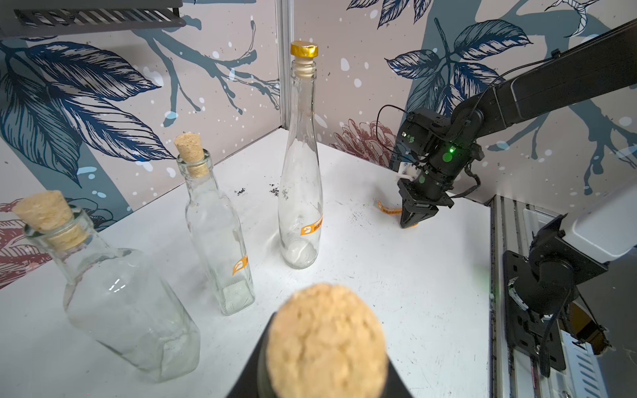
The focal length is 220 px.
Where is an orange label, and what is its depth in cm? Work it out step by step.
Pixel: (310, 228)
Edge pixels: (300, 234), (322, 221)
Apparent size = sqrt((322 - 300)**2 + (234 - 221)**2) = 26 px
Physical size ~ 4.0 cm
Distance from the camera = focal length * physical size / apparent size = 220 * 4.0 / 26 = 33.8 cm
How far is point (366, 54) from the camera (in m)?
0.610
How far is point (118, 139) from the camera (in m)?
0.465
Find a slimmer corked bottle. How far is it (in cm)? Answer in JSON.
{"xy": [211, 214], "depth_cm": 24.1}
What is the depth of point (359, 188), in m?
0.614
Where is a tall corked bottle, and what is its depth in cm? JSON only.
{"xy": [122, 304], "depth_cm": 18.8}
